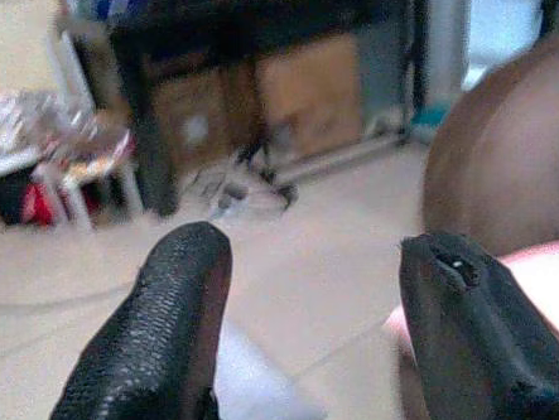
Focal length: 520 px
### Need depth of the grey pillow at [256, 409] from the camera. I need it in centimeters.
96.1 centimeters

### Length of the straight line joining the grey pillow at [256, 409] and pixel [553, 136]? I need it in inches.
27.1 inches

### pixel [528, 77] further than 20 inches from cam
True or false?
True

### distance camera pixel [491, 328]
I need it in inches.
2.7 inches

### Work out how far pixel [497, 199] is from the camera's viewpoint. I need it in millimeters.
740 millimeters

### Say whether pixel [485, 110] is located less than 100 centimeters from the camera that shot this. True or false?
True

